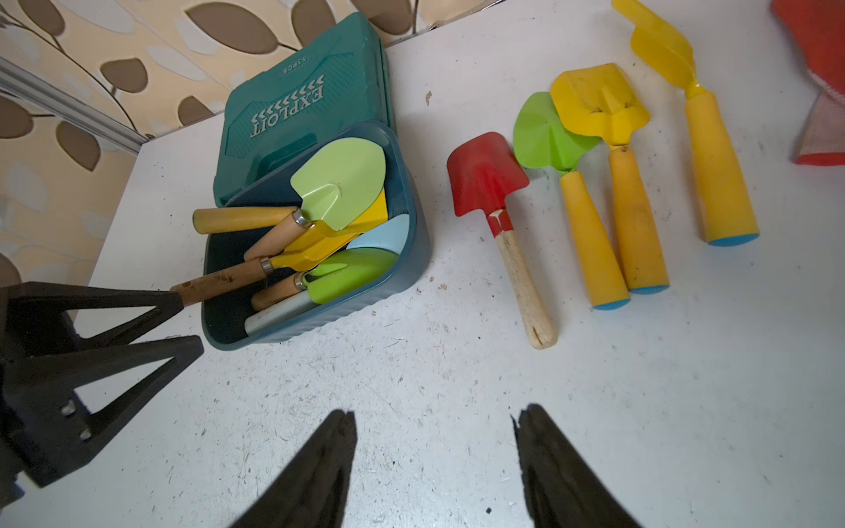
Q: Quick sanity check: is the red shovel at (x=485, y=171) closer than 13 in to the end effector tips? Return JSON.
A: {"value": true}
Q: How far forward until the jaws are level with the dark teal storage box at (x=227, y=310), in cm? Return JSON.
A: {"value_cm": 19.2}
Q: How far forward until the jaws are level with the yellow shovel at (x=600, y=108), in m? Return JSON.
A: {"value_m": 0.207}
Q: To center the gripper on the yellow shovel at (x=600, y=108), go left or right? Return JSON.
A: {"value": "right"}
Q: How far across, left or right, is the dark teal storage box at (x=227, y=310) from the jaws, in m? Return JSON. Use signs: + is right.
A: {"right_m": -0.217}
